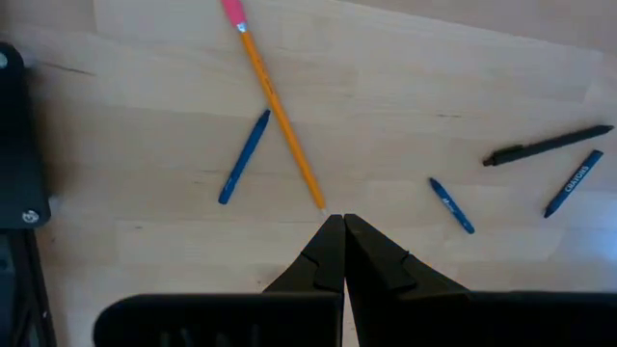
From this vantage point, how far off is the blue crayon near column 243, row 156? That's 25.8 cm.
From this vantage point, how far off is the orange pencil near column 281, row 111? That's 24.8 cm.
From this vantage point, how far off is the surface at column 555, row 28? That's 27.2 cm.
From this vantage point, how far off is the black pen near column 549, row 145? That's 31.5 cm.
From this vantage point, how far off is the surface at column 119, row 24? That's 20.9 cm.
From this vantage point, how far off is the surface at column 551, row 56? That's 28.1 cm.
